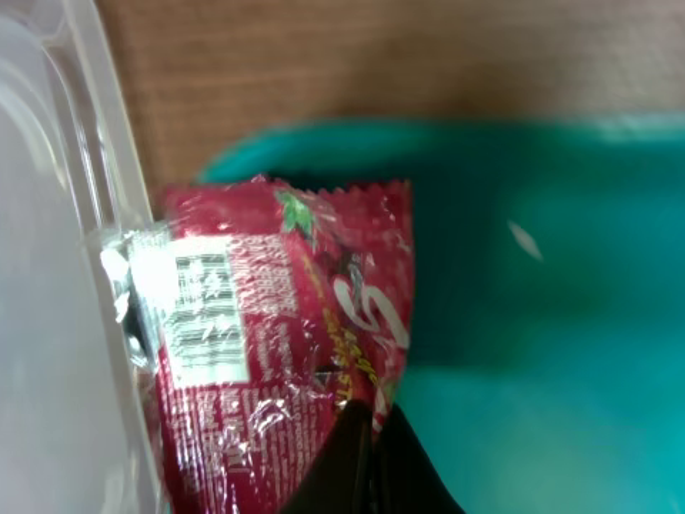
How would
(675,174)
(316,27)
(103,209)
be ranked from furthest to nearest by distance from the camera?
(103,209) → (316,27) → (675,174)

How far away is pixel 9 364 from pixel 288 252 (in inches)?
4.87

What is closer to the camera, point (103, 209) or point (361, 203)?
point (361, 203)

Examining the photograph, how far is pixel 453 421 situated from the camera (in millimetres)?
109

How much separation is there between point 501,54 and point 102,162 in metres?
0.10

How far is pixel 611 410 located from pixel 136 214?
0.411 ft

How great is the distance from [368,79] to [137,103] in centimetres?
6.4

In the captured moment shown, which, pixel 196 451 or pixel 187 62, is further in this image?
pixel 187 62

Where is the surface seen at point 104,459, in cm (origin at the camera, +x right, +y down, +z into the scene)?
(-7.5, 6.4, 15.0)

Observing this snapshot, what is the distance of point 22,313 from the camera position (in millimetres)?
150

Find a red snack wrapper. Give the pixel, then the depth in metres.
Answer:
(273, 329), 0.093 metres

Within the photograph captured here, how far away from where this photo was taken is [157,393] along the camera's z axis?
9.8cm

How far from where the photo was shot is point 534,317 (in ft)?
0.32

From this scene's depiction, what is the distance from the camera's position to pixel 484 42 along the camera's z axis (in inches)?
3.67

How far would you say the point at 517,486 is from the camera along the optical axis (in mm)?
108

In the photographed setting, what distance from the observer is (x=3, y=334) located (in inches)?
6.11

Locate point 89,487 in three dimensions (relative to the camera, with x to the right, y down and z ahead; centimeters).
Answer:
(-8.3, 7.6, 15.6)

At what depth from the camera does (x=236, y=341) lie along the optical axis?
0.307 feet
